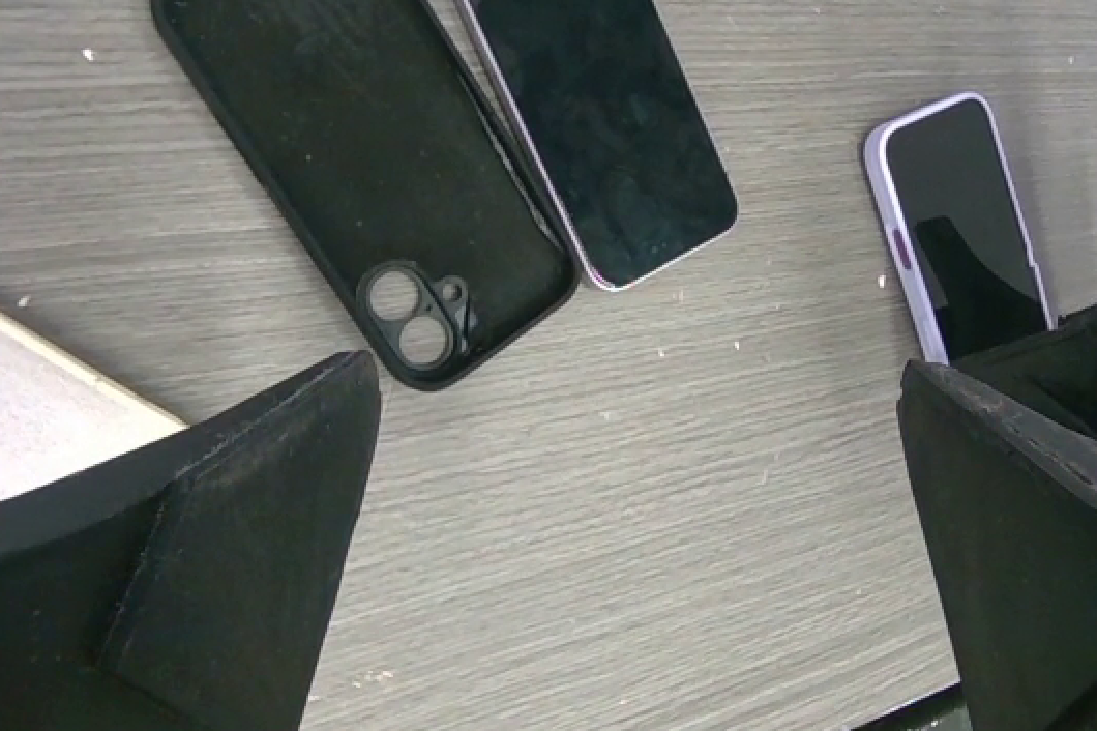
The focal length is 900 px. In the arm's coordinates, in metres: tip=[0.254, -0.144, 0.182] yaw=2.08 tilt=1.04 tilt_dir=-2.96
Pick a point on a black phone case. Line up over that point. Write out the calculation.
Black phone case: at (429, 191)
Going straight down, the gripper lands at: (401, 360)
Offset right in the image ≈ 0.007 m
Offset up in the image ≈ 0.056 m
Image right, in the arm's axes = (cos(yaw), sin(yaw)) = (cos(2.08), sin(2.08)) = (-0.487, 0.873)
Image up, in the arm's axes = (-sin(yaw), cos(yaw)) = (-0.873, -0.487)
Move = offset right × image right + offset up × image up = 0.007 × (-0.487, 0.873) + 0.056 × (-0.873, -0.487) = (-0.052, -0.021) m
New position = tip + move = (0.254, -0.144) + (-0.052, -0.021) = (0.202, -0.165) m
Distance to move = √((-0.052)² + (-0.021)²) = 0.056 m
Lined up before the move (within 0.02 m)? 0.056 ≥ 0.02, so no
